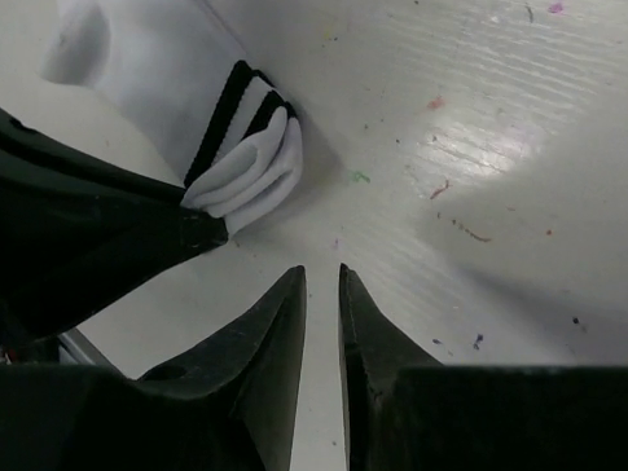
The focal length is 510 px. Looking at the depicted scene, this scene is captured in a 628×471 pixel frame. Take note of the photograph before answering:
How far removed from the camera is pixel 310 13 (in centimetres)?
17.3

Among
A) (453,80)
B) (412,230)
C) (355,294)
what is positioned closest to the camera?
(355,294)

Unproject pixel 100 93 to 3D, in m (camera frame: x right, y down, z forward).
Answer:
(-0.114, -0.076, 0.274)

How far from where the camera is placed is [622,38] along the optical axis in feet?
0.381

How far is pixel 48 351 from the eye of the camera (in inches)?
16.42

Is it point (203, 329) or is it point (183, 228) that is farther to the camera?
point (203, 329)

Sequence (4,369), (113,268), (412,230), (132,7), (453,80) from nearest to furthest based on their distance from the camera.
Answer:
(4,369) → (453,80) → (412,230) → (113,268) → (132,7)

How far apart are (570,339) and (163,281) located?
8.34 inches

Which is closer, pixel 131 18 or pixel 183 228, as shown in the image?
pixel 183 228

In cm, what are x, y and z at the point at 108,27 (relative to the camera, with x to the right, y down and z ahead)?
(-10.2, -10.3, 25.3)

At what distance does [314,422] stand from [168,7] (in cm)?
19.6

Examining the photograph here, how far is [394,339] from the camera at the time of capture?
0.093 m

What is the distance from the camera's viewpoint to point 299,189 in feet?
0.655

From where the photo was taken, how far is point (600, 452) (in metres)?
0.031

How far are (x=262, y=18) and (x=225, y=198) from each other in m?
0.069

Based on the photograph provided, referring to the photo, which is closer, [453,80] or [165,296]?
[453,80]

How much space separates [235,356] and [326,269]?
0.391ft

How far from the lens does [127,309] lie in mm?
326

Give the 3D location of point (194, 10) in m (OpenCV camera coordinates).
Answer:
(-0.049, -0.093, 0.209)

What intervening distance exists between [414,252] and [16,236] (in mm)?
135

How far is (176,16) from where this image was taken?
0.217 m

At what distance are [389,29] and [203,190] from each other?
0.093 meters

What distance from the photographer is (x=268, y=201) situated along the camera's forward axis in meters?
0.199
